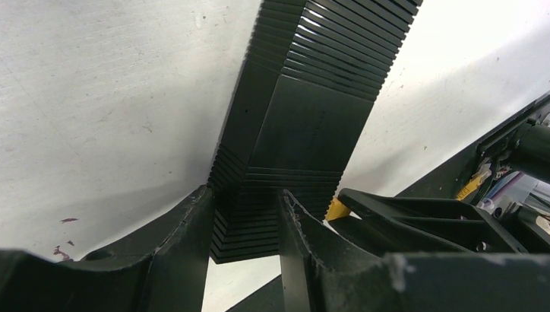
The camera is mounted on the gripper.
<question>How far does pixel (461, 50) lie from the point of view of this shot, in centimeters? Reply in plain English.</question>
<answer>The distance between the lens and pixel (461, 50) is 25.8 cm.</answer>
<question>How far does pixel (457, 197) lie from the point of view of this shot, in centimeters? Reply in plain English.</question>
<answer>The distance between the lens and pixel (457, 197) is 41.6 cm.</answer>
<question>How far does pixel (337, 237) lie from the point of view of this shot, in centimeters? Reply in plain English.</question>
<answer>The distance between the lens and pixel (337, 237) is 9.0 cm.</answer>
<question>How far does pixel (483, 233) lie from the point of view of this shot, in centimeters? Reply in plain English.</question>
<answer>The distance between the lens and pixel (483, 233) is 18.2 cm.</answer>
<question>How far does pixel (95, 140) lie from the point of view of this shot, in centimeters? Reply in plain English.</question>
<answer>The distance between the lens and pixel (95, 140) is 11.8 cm.</answer>
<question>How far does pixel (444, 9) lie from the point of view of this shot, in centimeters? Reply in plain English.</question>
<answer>The distance between the lens and pixel (444, 9) is 22.0 cm.</answer>
